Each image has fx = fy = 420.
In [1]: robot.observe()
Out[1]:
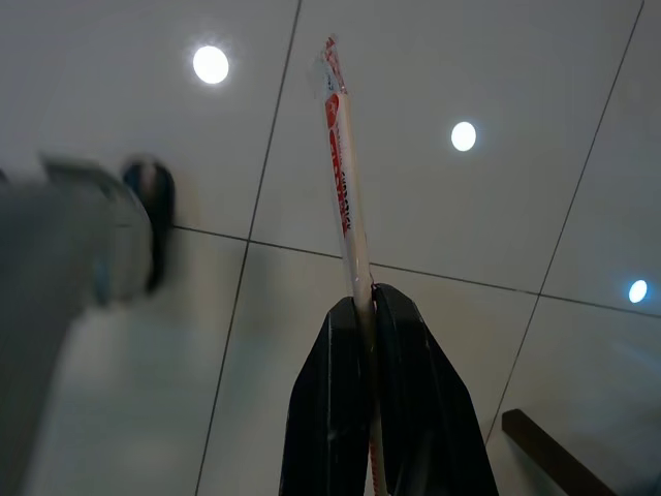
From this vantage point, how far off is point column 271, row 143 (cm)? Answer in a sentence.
Its depth is about 65.1 cm.

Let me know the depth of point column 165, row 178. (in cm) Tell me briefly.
Roughly 61.6 cm from the viewpoint.

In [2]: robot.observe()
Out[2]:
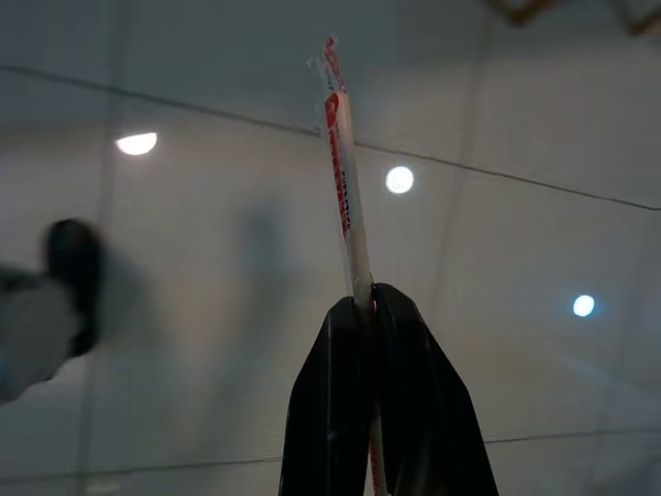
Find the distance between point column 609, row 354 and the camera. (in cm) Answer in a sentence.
Point column 609, row 354 sits about 91.2 cm away.

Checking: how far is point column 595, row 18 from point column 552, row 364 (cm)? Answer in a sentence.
I'd say 73.7 cm.

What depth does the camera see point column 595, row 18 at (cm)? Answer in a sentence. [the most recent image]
It's about 88.8 cm away.

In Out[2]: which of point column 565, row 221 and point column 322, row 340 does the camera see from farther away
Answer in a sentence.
That would be point column 565, row 221.

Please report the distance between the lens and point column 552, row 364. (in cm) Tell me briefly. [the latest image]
Roughly 86.9 cm.

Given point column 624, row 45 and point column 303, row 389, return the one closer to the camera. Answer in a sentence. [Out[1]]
That's point column 303, row 389.

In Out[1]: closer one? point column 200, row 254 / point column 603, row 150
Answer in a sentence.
That's point column 200, row 254.

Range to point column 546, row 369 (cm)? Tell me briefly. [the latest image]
Maybe 86.6 cm.

